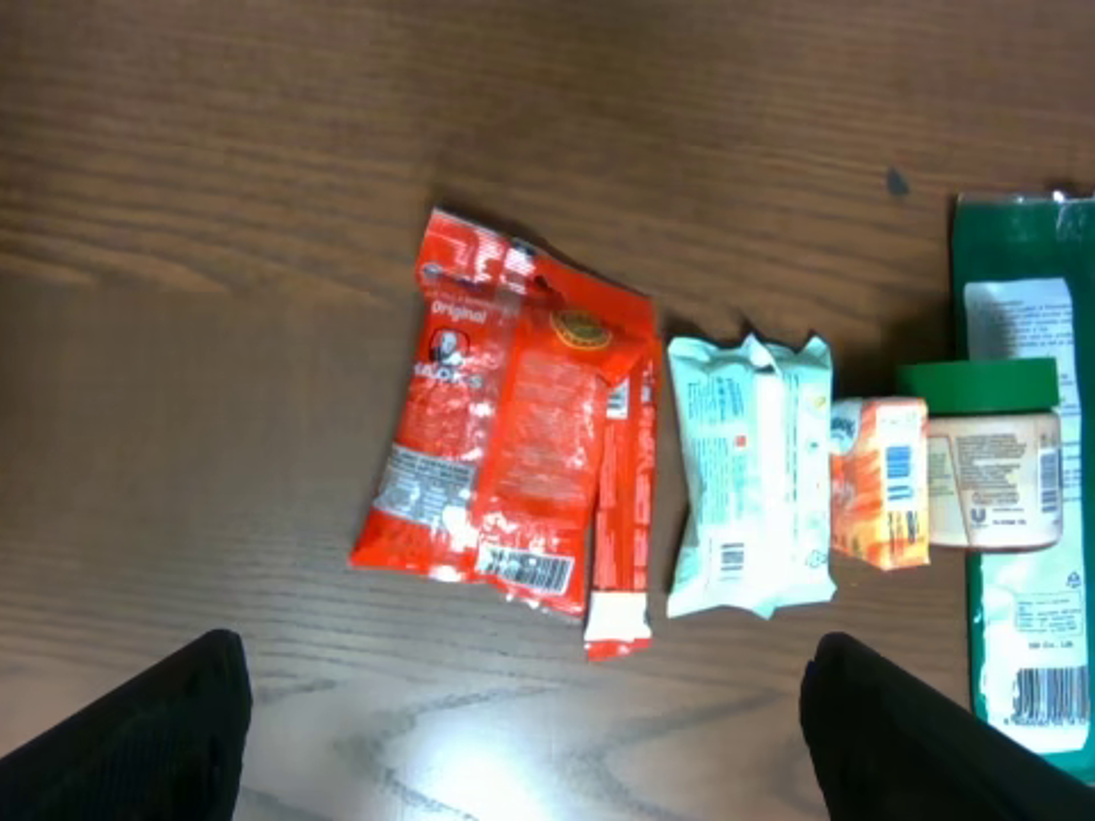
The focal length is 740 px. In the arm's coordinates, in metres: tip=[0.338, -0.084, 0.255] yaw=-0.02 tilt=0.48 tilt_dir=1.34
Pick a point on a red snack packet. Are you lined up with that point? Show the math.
Red snack packet: at (532, 338)
Going straight down, the gripper lands at: (460, 496)
Offset right in the image ≈ 0.030 m
Offset up in the image ≈ 0.069 m
Image right, in the arm's axes = (cos(yaw), sin(yaw)) = (cos(-0.02), sin(-0.02)) = (1.000, -0.020)
Image up, in the arm's axes = (-sin(yaw), cos(yaw)) = (0.020, 1.000)
Move = offset right × image right + offset up × image up = 0.030 × (1.000, -0.020) + 0.069 × (0.020, 1.000) = (0.031, 0.068) m
New position = tip + move = (0.338, -0.084) + (0.031, 0.068) = (0.369, -0.016) m
Distance to move = √(0.031² + 0.068²) = 0.075 m
Lined up (within 0.02 m)? 0.075 ≥ 0.02, so no
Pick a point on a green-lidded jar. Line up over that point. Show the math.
Green-lidded jar: at (995, 432)
Going straight down, the gripper lands at: (460, 496)
Offset right in the image ≈ 0.228 m
Offset up in the image ≈ 0.031 m
Image right, in the arm's axes = (cos(yaw), sin(yaw)) = (cos(-0.02), sin(-0.02)) = (1.000, -0.020)
Image up, in the arm's axes = (-sin(yaw), cos(yaw)) = (0.020, 1.000)
Move = offset right × image right + offset up × image up = 0.228 × (1.000, -0.020) + 0.031 × (0.020, 1.000) = (0.229, 0.026) m
New position = tip + move = (0.338, -0.084) + (0.229, 0.026) = (0.567, -0.058) m
Distance to move = √(0.229² + 0.026²) = 0.230 m
Lined up to begin with (within 0.02 m)? 0.230 ≥ 0.02, so no
